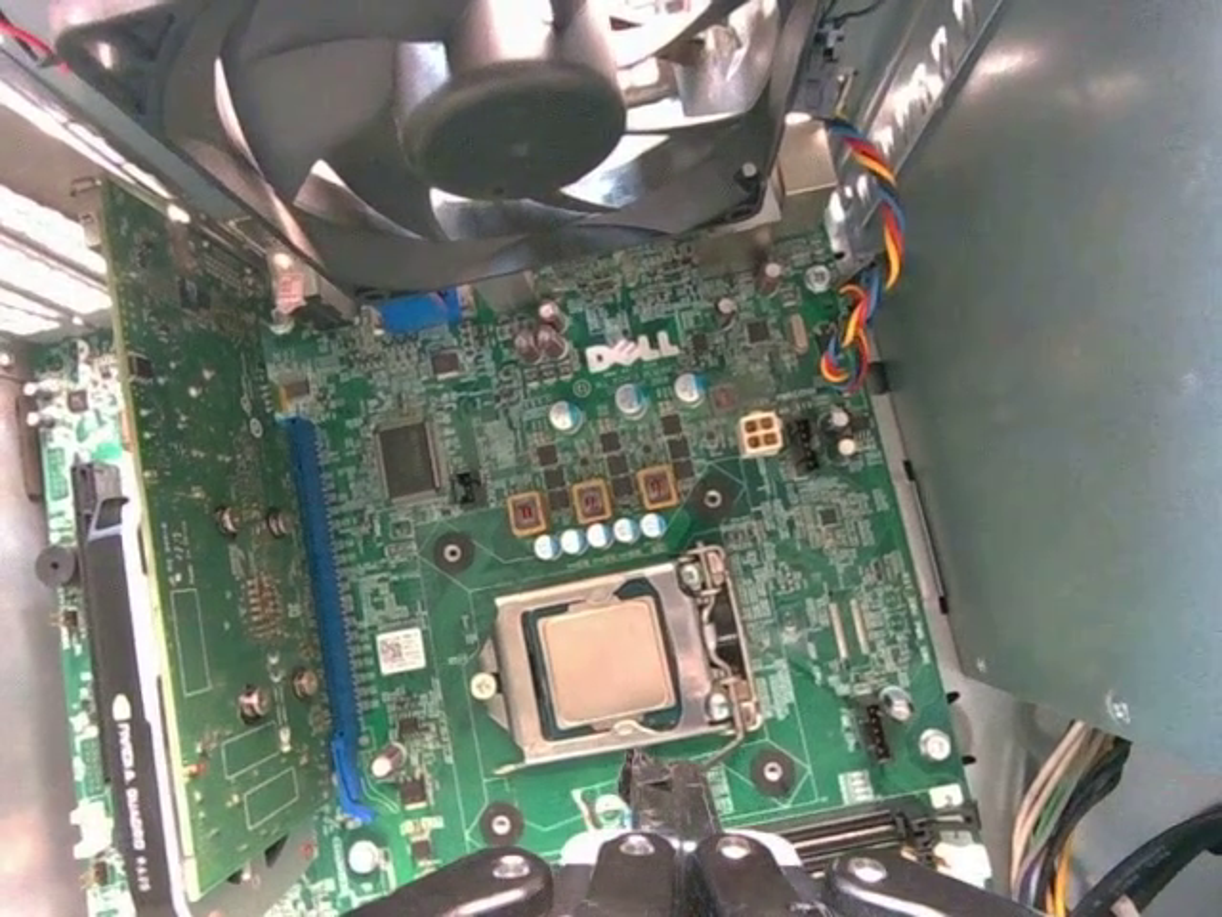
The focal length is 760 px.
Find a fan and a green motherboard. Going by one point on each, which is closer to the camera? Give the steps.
Fan: pixel (430, 144), depth ~ 11.7 cm
Green motherboard: pixel (600, 491), depth ~ 21.1 cm
Depths: 11.7 < 21.1
Closer to the camera: fan
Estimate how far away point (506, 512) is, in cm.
21.5
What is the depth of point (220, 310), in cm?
18.9
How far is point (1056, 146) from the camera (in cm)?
12.1
